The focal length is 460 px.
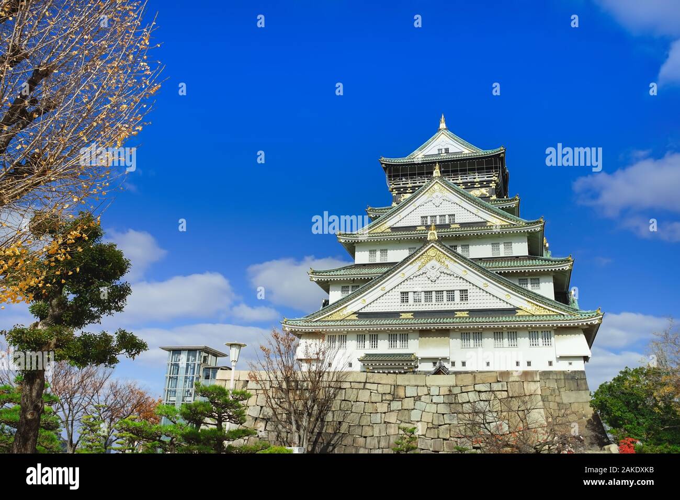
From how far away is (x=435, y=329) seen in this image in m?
29.8

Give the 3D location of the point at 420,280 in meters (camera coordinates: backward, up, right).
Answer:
(-31.47, -2.09, 5.48)

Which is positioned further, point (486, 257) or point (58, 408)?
point (486, 257)

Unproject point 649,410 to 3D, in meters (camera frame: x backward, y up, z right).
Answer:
(-19.58, -6.84, 13.17)

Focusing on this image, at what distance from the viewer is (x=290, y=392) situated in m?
19.2

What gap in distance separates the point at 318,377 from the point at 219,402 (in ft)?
16.4

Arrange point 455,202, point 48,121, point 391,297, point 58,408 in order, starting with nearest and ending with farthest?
point 48,121 → point 58,408 → point 391,297 → point 455,202

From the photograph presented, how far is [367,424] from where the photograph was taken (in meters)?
20.4

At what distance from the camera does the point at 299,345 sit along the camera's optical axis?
31125 mm

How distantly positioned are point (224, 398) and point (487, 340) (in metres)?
19.2

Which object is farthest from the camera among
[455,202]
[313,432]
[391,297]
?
[455,202]

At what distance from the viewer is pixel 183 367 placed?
36188 mm

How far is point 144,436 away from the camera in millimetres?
14219

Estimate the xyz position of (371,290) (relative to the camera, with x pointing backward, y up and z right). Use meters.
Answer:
(-31.78, -2.76, 2.15)

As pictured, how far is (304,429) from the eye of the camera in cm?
1850

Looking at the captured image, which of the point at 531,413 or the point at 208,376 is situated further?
the point at 208,376

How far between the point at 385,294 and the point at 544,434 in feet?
52.3

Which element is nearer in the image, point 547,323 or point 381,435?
point 381,435

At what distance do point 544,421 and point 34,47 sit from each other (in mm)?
20679

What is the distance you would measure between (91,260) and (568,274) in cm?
2961

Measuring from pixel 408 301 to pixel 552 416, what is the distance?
11.7 meters

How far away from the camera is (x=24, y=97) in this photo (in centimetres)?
927

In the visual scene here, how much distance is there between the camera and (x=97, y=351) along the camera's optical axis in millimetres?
15867
